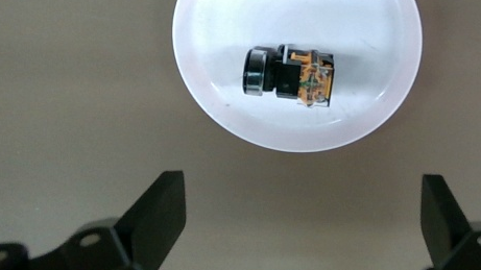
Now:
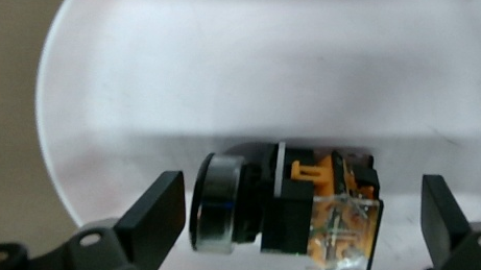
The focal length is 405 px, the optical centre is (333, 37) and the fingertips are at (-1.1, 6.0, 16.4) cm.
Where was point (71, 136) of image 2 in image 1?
[184, 42]
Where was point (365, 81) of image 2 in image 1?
[328, 14]
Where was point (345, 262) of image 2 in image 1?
[317, 101]
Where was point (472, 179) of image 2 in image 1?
[383, 69]
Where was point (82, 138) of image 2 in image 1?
[188, 43]
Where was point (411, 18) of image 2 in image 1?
out of view
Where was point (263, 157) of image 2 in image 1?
[277, 49]
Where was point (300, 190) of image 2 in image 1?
[295, 62]
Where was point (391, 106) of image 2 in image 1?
[342, 28]
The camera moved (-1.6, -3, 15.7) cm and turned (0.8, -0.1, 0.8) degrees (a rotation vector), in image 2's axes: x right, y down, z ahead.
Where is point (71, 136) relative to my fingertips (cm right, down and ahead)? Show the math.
Same point in image 1: (184, 42)
Lens distortion: small
Without the rotation = (184, 42) rotated by (-0.8, 0.1, -0.8) degrees = (185, 50)
Parallax in x = 185 − 71 = 114 px
Pixels from centre = 185 − 333 = -148 px
Depth = (focal length × move right − pixels from centre × move ahead) / parallax = (405 × (-1.6) − (-148) × 15.7) / 114 = (-648 − (-2323.6)) / 114 = 1675.6 / 114 = 14.7 cm
Right of the camera ≈ -9.7 cm
Down from the camera ≈ 3.6 cm
From the fingertips = (right, down, depth) − fingertips = (-9.7, 3.6, 14.7) − (-1.1, 6.0, 16.4) = (-8.6, -2.4, -1.7) cm
If I closed now, would that point be between the fingertips? no
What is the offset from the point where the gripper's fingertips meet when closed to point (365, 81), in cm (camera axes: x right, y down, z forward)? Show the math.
Same point in image 1: (328, 14)
Lens distortion: small
Without the rotation = (328, 14) rotated by (-0.8, 0.1, -0.8) degrees = (328, 20)
Parallax in y = 20 − 81 = -61 px
Pixels from centre = 20 − 37 = -17 px
Depth = (focal length × move down − pixels from centre × move ahead) / parallax = (405 × (-3) − (-17) × 15.7) / (-61) = (-1215 − (-266.9)) / (-61) = -948.1 / (-61) = 15.5 cm
Right of the camera = (x − centre x) × depth / focal length = (365 − 333) × 15.5 / 405 = 1.2 cm
Down from the camera = (y − centre y) × depth / focal length = (81 − 37) × 15.5 / 405 = 1.7 cm
From the fingertips = (right, down, depth) − fingertips = (1.2, 1.7, 15.5) − (-1.1, 6.0, 16.4) = (2.3, -4.3, -0.9) cm
If I closed now, would that point be between the fingertips? no
